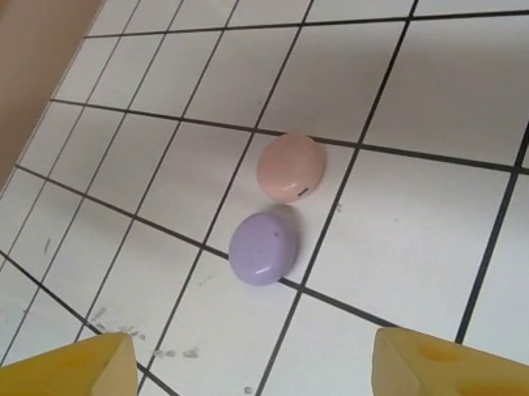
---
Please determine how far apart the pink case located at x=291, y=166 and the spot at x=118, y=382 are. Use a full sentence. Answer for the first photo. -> The distance of the pink case located at x=291, y=166 from the spot at x=118, y=382 is about 27.1 cm.
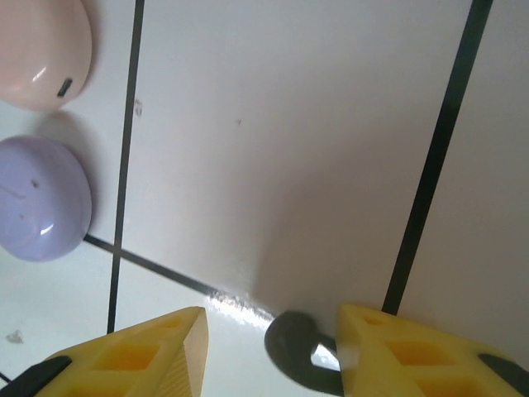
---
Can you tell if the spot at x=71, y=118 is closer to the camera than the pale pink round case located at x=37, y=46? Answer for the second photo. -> Nope.
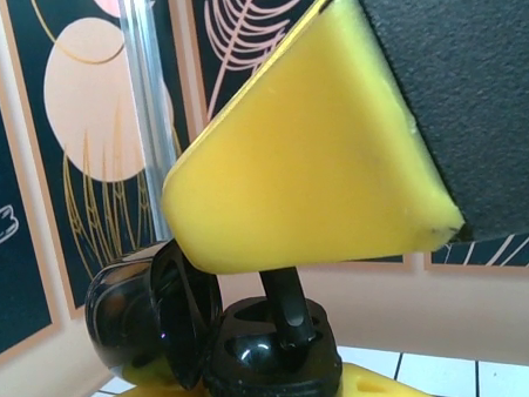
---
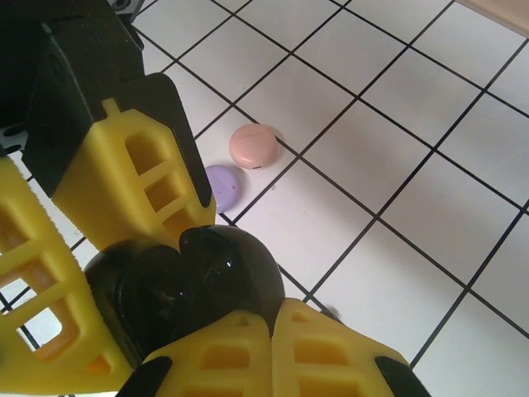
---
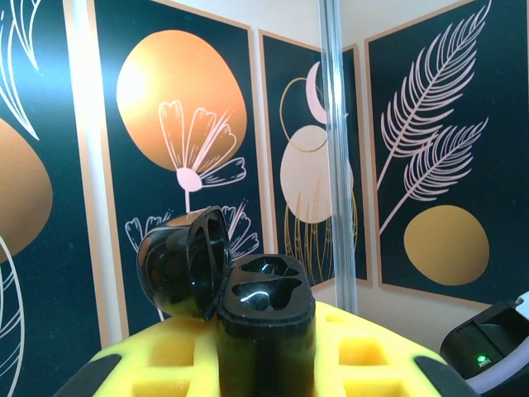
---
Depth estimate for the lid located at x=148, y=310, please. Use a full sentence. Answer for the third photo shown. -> Measured from the camera, the lid located at x=148, y=310 is 6.9 cm away.
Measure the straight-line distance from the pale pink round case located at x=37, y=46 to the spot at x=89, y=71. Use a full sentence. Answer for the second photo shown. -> The direct distance between the pale pink round case located at x=37, y=46 and the spot at x=89, y=71 works out to 1.7 cm.
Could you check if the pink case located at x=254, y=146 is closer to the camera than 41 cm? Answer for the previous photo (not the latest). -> Yep.
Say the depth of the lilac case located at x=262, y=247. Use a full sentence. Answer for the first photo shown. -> Looking through the camera, the lilac case located at x=262, y=247 is about 33.3 cm away.
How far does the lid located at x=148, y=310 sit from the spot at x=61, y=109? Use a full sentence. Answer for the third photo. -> The direct distance between the spot at x=61, y=109 and the lid located at x=148, y=310 works out to 66.2 cm.
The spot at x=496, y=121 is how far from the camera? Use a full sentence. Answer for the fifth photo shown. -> From the look of it, the spot at x=496, y=121 is 62.6 cm from the camera.
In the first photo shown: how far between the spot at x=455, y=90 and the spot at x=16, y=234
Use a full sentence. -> Measured in 3D, the distance from the spot at x=455, y=90 to the spot at x=16, y=234 is 50.6 cm.
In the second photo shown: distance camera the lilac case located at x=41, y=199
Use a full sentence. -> The picture puts the lilac case located at x=41, y=199 at a depth of 11.4 cm.
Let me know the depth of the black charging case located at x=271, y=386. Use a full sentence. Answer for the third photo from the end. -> Relative to the camera, the black charging case located at x=271, y=386 sits at a depth of 6.0 cm.
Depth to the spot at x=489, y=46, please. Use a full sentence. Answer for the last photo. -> Along the camera's viewing axis, the spot at x=489, y=46 is 62.2 cm out.
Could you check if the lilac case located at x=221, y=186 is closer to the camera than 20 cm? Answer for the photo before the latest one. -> Nope.
